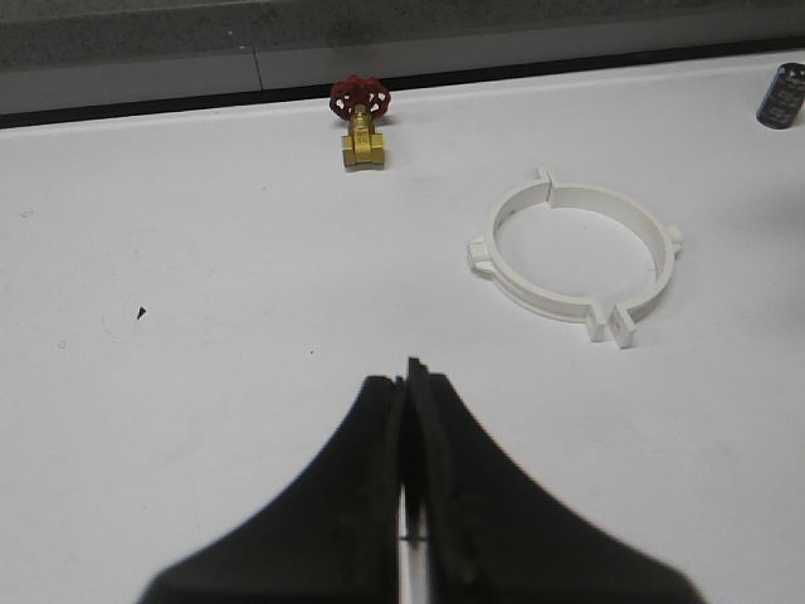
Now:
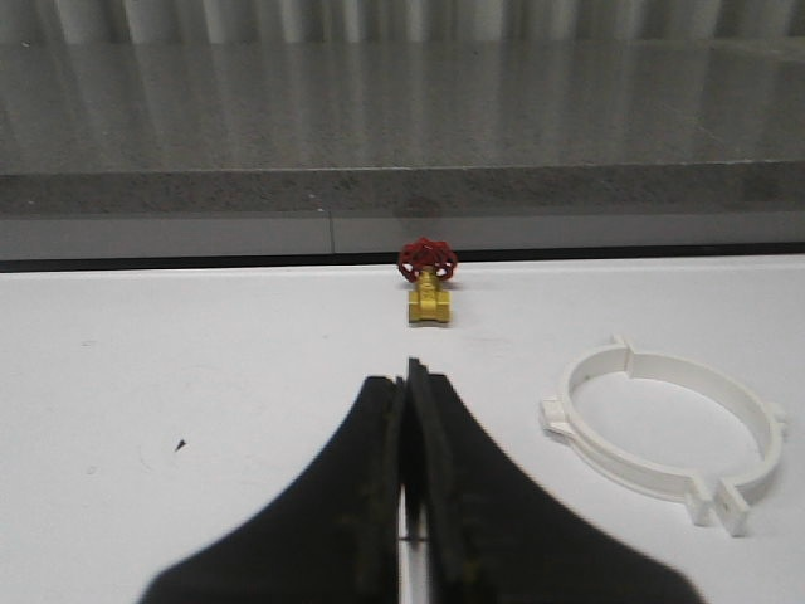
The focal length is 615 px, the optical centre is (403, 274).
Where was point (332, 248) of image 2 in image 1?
[260, 85]
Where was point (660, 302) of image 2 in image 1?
[587, 124]
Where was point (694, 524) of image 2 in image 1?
[591, 340]
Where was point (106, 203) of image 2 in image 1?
[8, 56]
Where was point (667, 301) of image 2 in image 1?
[593, 122]
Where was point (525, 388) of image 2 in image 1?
[455, 227]
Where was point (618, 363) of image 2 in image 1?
[541, 195]
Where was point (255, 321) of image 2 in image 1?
[193, 176]
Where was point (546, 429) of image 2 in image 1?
[472, 268]
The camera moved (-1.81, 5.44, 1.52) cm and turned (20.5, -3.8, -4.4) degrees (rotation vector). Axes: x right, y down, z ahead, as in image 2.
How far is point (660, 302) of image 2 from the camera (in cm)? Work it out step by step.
Match in image 1: (587, 124)
Lens distortion: small
With the camera's turn undone = (587, 124) rotated by (-20.5, 3.8, 4.4) degrees = (632, 363)
Disparity in y = 363 - 302 = 61 px
Pixels from centre = 363 - 274 = 89 px
Depth = (focal length * move down - pixels from centre * move ahead) / disparity = (615 * 5.44 - 89 * 1.52) / 61 = (3345.6 - 135.28) / 61 = 3210.32 / 61 = 52.6 cm
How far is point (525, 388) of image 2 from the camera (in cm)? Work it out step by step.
Match in image 1: (455, 227)
Lens distortion: small
With the camera's turn undone = (455, 227) rotated by (-20.5, 3.8, 4.4) degrees = (494, 458)
Disparity in y = 458 - 388 = 70 px
Pixels from centre = 458 - 274 = 184 px
Depth = (focal length * move down - pixels from centre * move ahead) / disparity = (615 * 5.44 - 184 * 1.52) / 70 = (3345.6 - 279.68) / 70 = 3065.92 / 70 = 43.8 cm
